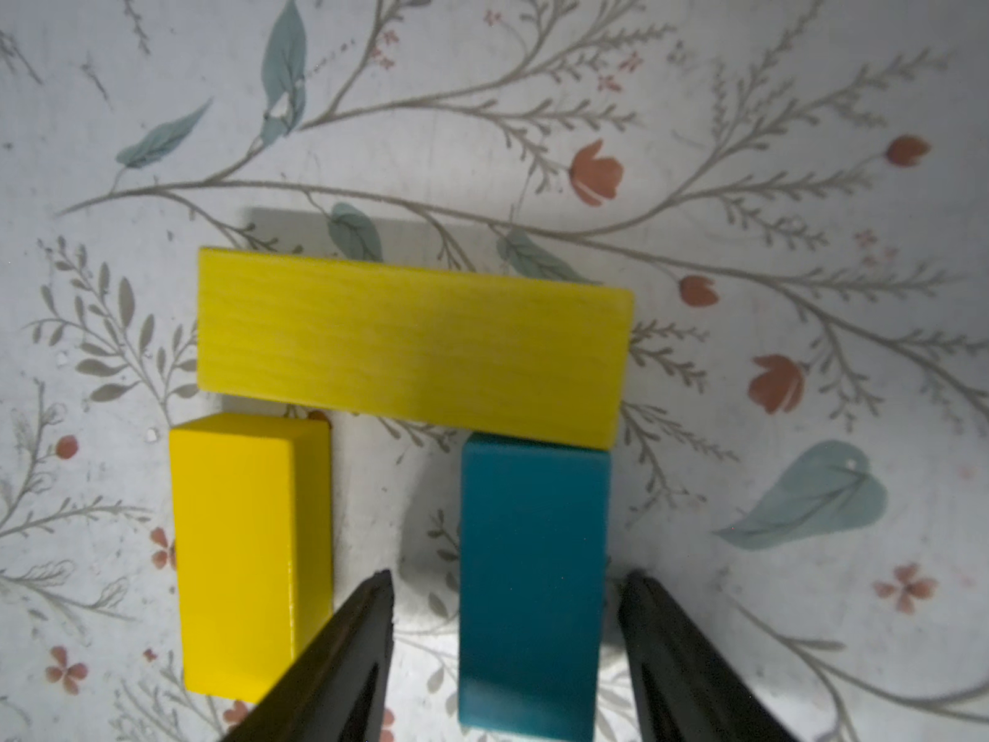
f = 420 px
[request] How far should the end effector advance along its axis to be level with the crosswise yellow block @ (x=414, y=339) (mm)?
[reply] ~13 mm
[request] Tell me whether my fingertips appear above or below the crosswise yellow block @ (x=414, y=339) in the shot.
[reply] below
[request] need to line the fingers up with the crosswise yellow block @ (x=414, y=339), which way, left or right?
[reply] left
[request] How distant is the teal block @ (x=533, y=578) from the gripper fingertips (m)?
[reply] ~0.016 m
